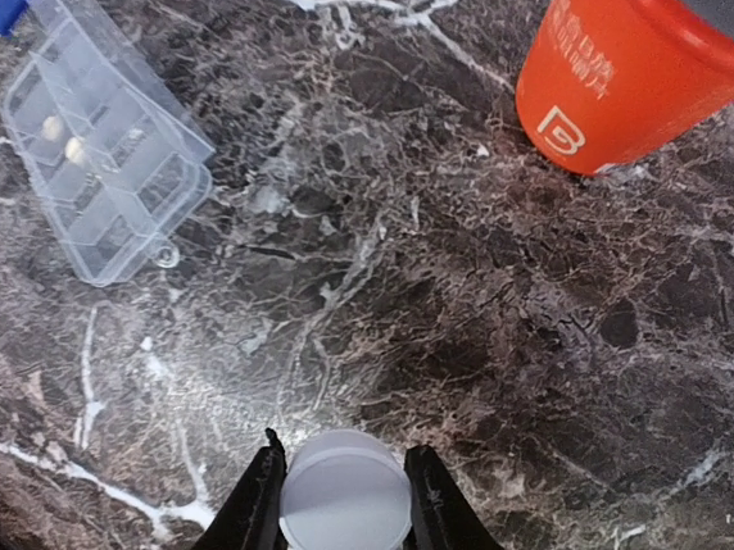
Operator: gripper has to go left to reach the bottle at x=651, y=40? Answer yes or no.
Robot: No
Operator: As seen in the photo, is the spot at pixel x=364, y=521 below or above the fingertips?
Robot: The spot at pixel x=364, y=521 appears below the fingertips in the photo.
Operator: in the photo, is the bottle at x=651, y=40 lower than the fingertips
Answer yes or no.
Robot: No.
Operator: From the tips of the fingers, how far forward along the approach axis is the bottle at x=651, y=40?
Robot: Around 9 millimetres to go.
